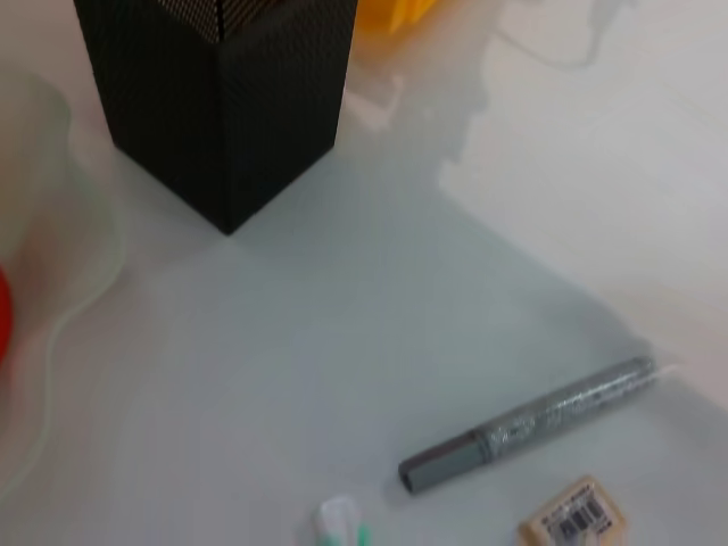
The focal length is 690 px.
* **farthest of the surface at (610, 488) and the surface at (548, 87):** the surface at (548, 87)
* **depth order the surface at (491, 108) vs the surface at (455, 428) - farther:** the surface at (491, 108)
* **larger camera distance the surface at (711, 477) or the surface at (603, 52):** the surface at (603, 52)
